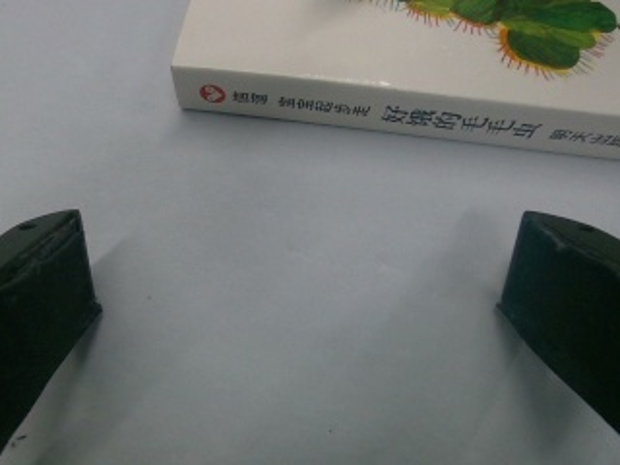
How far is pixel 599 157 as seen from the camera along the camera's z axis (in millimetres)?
121

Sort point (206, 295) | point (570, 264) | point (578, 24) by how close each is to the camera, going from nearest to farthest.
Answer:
point (570, 264) < point (206, 295) < point (578, 24)

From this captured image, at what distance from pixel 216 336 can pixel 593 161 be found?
4.34 inches

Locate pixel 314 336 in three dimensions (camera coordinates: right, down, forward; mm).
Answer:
(1, 23, 94)

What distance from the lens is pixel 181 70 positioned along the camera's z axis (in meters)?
0.10

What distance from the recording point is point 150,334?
3.55 inches

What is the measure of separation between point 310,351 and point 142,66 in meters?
0.09

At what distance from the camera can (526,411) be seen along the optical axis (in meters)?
0.09

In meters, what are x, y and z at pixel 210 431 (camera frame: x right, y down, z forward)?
(-0.020, 0.041, 0.084)

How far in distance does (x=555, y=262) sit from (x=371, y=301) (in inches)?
1.47

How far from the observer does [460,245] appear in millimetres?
107

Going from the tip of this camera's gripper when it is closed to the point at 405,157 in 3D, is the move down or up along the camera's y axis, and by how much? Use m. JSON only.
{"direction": "up", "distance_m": 0.022}

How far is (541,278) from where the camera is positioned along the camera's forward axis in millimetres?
81

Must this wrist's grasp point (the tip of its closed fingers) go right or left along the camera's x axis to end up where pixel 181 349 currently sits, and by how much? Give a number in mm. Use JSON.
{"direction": "left", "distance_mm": 28}

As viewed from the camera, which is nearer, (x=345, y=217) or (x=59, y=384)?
(x=59, y=384)

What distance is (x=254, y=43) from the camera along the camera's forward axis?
10.5 cm

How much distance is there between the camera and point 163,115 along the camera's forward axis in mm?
113

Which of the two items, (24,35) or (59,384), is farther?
(24,35)

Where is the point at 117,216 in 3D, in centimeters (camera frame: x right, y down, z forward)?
(-4.8, -0.4, 10.0)

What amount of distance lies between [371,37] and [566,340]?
0.08m

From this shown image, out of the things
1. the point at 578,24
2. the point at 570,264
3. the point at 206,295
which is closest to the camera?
the point at 570,264

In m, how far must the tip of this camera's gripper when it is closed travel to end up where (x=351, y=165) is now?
0.02

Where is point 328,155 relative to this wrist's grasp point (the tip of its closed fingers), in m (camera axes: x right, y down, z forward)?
(0.005, -0.022, 0.001)

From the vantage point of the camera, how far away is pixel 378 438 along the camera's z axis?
0.09m

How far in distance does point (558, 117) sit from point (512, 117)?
0.01 meters

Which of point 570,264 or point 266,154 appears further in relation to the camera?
point 266,154

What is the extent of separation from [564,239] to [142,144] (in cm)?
9.7
